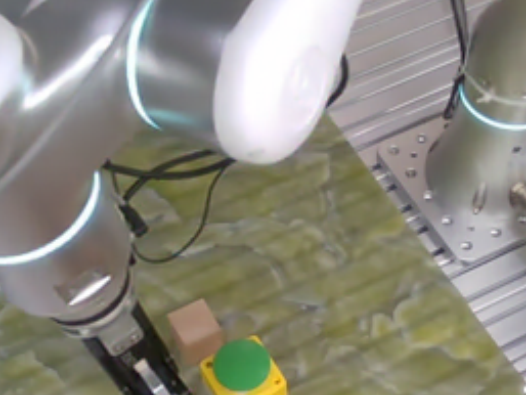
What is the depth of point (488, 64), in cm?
105.9
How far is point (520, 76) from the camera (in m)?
1.04
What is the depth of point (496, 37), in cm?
102.9
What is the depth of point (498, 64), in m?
1.05
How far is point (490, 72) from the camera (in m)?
1.06
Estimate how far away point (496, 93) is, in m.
1.08
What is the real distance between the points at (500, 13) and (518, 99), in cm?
10.5
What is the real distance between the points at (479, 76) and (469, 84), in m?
0.03
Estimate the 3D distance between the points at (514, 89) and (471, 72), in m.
0.06
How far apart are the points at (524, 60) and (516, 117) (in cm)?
8.7
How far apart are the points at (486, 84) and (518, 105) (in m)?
0.04
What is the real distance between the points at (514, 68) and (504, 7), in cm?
6.9
